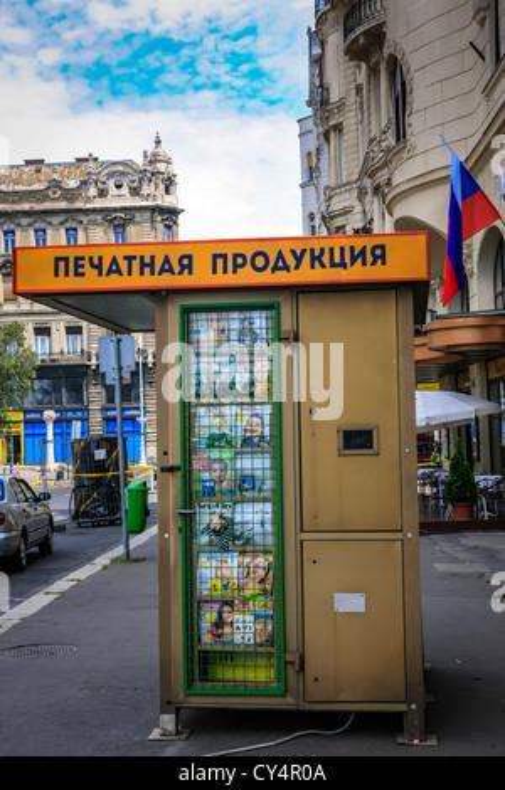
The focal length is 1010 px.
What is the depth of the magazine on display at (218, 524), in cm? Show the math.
Edges: (216, 503), (216, 550)
True size: about 28.3 cm
Apparent size = 550 - 503 = 47 px
Depth = focal length * true size / apparent size = 1010 * 28.3 / 47 = 608.1 cm
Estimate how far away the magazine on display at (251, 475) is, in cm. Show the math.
Edges: (255, 449), (255, 496)
True size: about 28.2 cm
Apparent size = 496 - 449 = 47 px
Depth = focal length * true size / apparent size = 1010 * 28.2 / 47 = 606.0 cm
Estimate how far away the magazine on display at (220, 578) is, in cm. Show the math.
Edges: (217, 553), (217, 598)
True size: about 26.6 cm
Apparent size = 598 - 553 = 45 px
Depth = focal length * true size / apparent size = 1010 * 26.6 / 45 = 597.0 cm
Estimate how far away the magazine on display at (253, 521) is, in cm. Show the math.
Edges: (253, 502), (253, 546)
True size: about 26.2 cm
Apparent size = 546 - 502 = 44 px
Depth = focal length * true size / apparent size = 1010 * 26.2 / 44 = 601.4 cm
